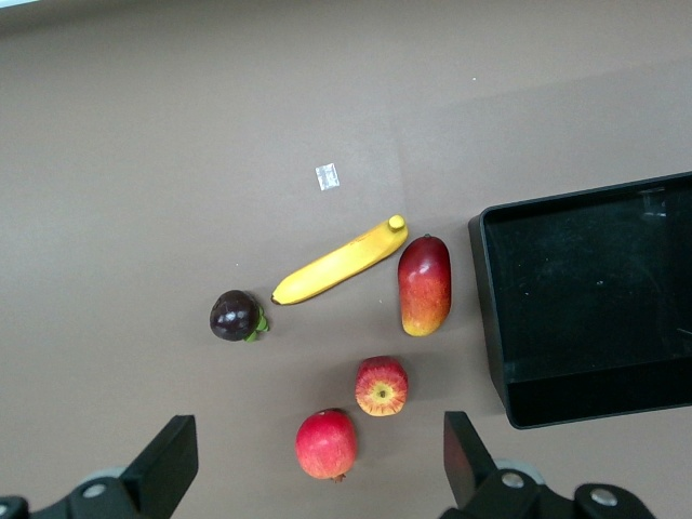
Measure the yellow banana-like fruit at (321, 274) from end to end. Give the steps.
Physical span: about 18.5 cm
Opposite edges: (274, 302), (406, 227)
Apparent span = sqrt((406 - 274)^2 + (302 - 227)^2) = 152 px
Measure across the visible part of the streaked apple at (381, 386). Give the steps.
Physical span: about 6.1 cm
Opposite edges: (356, 386), (408, 386)
Apparent span = 408 - 356 = 52 px
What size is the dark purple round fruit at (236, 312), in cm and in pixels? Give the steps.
Physical span: about 6.1 cm
Opposite edges: (224, 338), (246, 293)
Apparent span = sqrt((246 - 224)^2 + (338 - 293)^2) = 50 px
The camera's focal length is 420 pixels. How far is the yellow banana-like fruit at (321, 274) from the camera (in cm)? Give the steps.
Depth = focal length * physical span / apparent span = 420 * 18.5 / 152 = 51.1 cm
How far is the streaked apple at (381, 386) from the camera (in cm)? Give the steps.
Depth = focal length * physical span / apparent span = 420 * 6.1 / 52 = 49.3 cm
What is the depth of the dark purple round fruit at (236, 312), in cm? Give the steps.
Depth = focal length * physical span / apparent span = 420 * 6.1 / 50 = 51.2 cm
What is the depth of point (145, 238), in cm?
55.1
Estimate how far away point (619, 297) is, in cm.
52.2
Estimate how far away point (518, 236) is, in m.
0.522
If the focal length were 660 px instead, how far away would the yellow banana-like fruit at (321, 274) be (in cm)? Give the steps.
Depth = focal length * physical span / apparent span = 660 * 18.5 / 152 = 80.3 cm
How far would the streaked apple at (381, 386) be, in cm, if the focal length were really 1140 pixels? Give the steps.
Depth = focal length * physical span / apparent span = 1140 * 6.1 / 52 = 133.7 cm
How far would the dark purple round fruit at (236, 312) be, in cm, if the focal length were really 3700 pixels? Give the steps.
Depth = focal length * physical span / apparent span = 3700 * 6.1 / 50 = 451.4 cm
